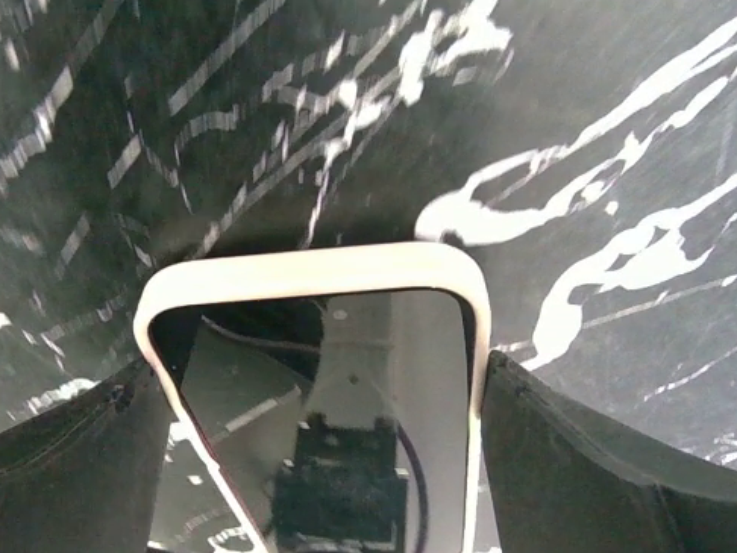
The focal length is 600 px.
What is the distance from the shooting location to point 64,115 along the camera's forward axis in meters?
0.100

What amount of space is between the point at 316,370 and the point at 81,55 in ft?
0.262

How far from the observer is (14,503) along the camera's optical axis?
0.068 m

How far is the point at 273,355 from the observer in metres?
0.133

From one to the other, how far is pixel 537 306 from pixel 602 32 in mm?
67

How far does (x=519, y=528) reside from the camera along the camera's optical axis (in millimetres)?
115

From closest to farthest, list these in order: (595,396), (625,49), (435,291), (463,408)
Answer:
(625,49), (435,291), (463,408), (595,396)

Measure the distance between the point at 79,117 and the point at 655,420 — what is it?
0.600ft

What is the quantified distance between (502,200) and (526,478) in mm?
54

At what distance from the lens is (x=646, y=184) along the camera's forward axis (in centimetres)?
12.4

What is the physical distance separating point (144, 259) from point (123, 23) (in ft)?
0.163

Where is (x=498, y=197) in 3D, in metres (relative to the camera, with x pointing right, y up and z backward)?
(0.026, 0.016, -0.122)

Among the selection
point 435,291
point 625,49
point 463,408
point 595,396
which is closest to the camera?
point 625,49

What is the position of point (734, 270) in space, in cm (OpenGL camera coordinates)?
(8.7, 0.1, -14.5)

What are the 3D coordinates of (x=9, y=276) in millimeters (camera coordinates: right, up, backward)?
(-77, 0, -123)

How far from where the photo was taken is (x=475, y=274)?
0.127 meters

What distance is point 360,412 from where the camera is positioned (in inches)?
5.91

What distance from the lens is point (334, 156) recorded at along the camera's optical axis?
11.2 centimetres

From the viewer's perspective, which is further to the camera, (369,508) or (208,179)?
(369,508)

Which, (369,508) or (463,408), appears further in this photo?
(369,508)

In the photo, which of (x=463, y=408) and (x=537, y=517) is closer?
(x=537, y=517)

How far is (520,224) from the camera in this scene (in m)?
0.128
